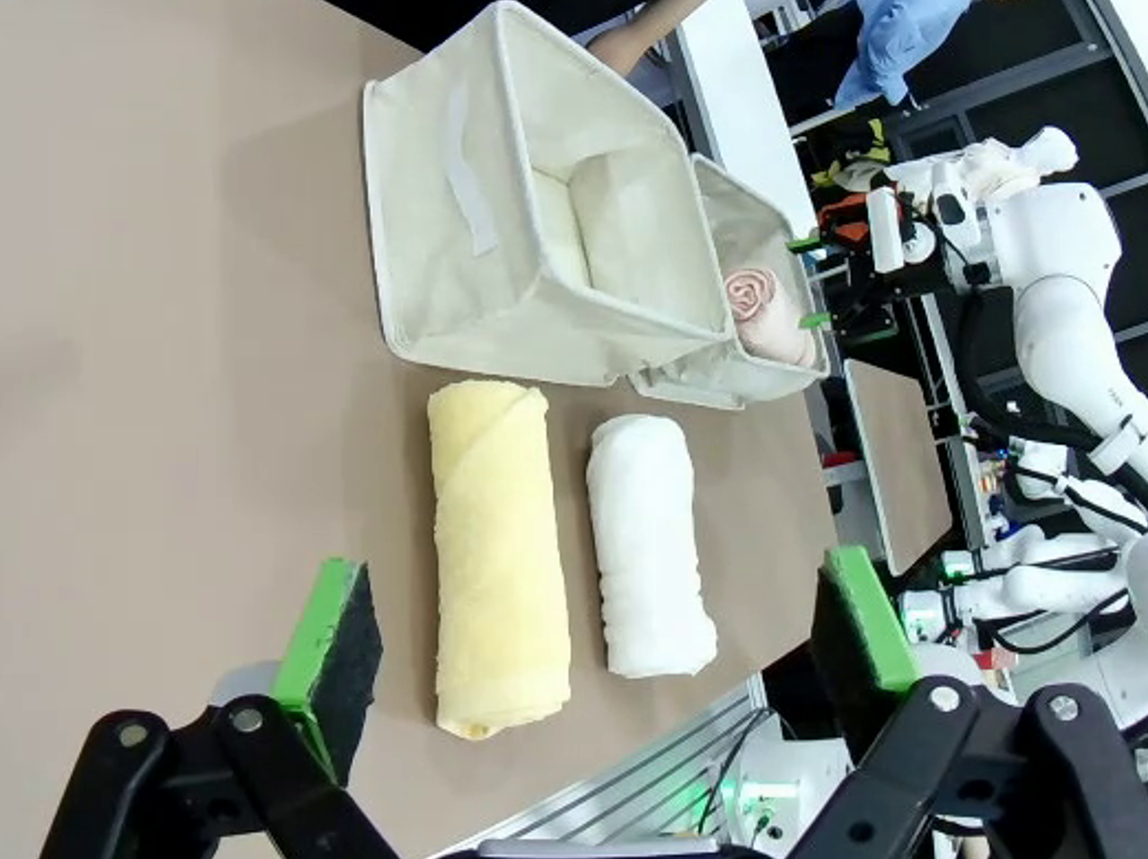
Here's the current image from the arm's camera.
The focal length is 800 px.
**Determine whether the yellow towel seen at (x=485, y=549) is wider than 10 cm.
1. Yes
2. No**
2.

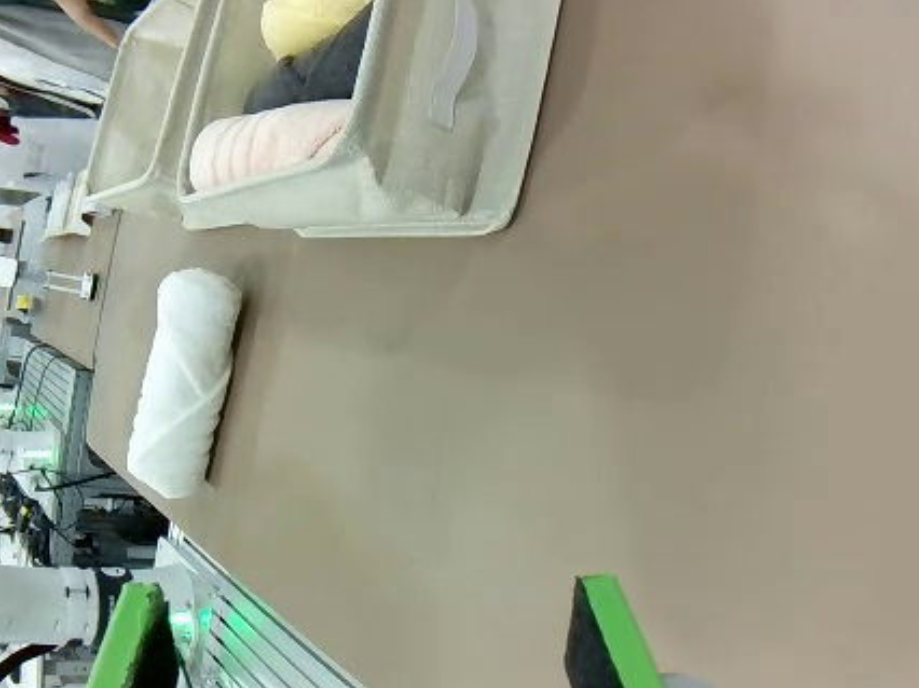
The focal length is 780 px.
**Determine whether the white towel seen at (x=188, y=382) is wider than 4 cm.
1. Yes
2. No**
1.

